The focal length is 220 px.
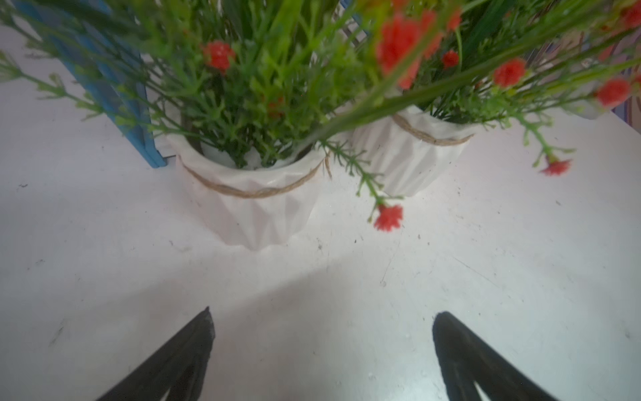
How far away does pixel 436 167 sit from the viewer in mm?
182

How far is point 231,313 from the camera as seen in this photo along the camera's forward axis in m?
0.14

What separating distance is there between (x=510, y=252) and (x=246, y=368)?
242mm

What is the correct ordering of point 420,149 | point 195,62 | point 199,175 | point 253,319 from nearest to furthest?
point 195,62, point 199,175, point 253,319, point 420,149

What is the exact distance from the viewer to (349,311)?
15.9cm

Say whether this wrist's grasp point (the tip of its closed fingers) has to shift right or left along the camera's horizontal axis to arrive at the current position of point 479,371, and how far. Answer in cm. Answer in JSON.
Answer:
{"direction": "right", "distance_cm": 4.7}

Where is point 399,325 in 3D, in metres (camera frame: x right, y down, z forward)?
(0.057, 0.087, 0.162)

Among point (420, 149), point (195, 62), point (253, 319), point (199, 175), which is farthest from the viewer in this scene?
point (420, 149)

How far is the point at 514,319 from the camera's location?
18.1 cm

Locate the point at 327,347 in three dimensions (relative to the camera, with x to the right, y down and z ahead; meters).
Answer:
(0.004, 0.092, 0.146)

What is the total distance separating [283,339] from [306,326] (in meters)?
0.02

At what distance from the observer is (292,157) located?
0.12 metres

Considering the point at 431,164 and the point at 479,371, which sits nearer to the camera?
the point at 479,371

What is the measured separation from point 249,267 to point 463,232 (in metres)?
0.19

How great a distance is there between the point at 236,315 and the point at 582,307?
11.58 inches

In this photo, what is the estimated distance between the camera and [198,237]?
6.39 inches

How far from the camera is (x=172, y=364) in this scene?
2.84 inches

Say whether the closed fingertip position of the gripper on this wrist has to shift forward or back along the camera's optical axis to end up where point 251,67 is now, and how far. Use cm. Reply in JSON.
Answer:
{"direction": "back", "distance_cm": 2.7}

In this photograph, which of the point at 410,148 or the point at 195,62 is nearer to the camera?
the point at 195,62

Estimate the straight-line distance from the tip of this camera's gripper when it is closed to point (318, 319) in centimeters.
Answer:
6.4

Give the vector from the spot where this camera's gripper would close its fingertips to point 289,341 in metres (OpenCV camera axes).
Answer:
(-0.020, 0.036, 0.049)

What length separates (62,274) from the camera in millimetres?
136

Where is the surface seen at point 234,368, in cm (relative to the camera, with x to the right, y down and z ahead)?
(-5.1, 9.5, 13.2)

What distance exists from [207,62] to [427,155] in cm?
15.5

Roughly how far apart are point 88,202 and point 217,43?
0.17 meters

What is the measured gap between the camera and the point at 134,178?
0.567 feet

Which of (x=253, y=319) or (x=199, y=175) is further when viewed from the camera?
(x=253, y=319)
